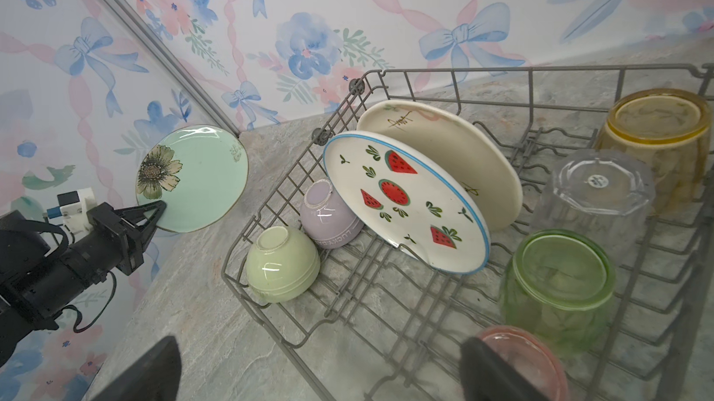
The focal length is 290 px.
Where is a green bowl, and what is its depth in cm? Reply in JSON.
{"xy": [282, 258], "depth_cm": 40.8}
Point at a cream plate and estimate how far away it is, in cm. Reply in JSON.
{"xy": [431, 129], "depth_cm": 29.9}
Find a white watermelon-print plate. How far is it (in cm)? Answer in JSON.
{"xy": [393, 186], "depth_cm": 32.6}
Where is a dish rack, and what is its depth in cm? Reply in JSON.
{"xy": [370, 335], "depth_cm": 36.9}
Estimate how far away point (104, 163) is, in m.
0.678
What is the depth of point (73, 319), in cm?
62.3
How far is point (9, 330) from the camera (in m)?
0.324
